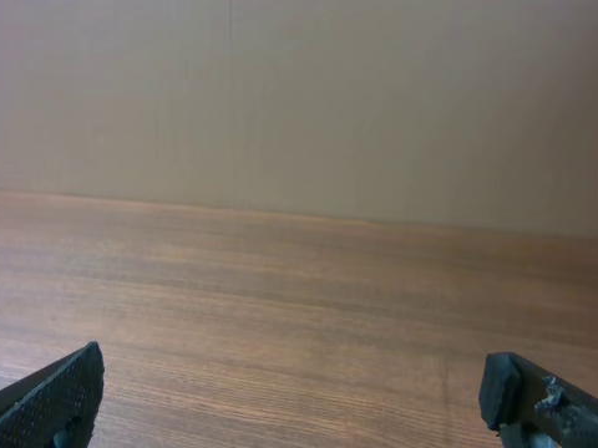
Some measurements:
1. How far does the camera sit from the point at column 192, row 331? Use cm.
39.0 centimeters.
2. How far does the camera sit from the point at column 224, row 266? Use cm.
49.7 centimeters.
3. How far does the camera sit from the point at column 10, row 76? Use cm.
64.7 centimeters.
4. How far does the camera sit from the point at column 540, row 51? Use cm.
50.4 centimeters.
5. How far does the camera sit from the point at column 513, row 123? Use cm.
54.2 centimeters.
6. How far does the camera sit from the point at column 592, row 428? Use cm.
6.4 centimeters.
